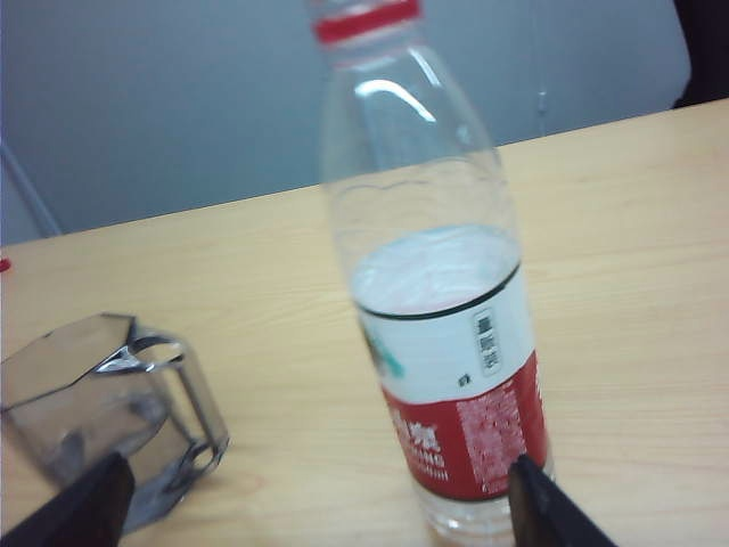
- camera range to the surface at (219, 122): 1936 mm
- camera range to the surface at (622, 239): 422 mm
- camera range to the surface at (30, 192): 2283 mm
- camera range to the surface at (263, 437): 331 mm
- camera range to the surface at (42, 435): 241 mm
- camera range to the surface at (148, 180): 2125 mm
